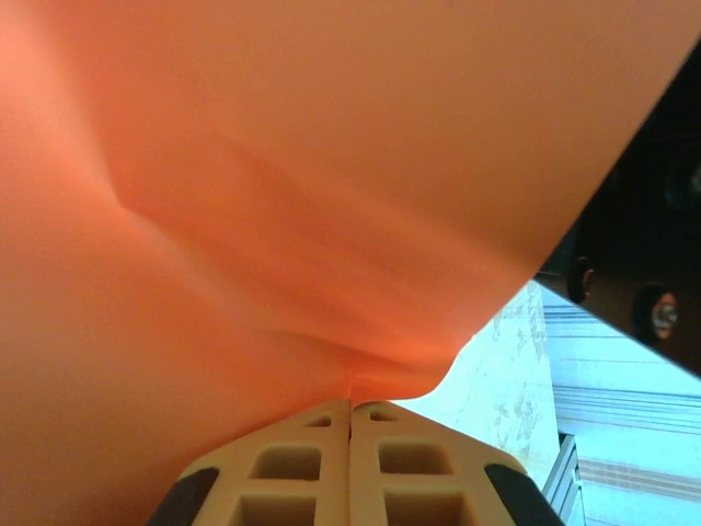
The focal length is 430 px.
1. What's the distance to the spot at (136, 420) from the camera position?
7.4 cm
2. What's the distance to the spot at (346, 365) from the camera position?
9.5 cm
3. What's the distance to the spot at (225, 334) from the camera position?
8.3 cm
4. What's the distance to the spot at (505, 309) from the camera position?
42.1 cm
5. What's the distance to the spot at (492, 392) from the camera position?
37.5 cm
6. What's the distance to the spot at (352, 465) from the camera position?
6.4 cm
